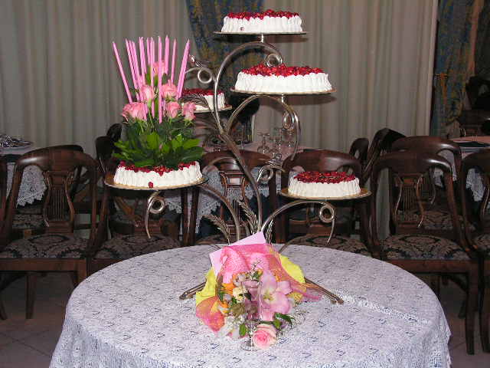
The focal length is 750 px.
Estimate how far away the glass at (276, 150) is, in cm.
439.2
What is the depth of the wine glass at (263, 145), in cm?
475.1
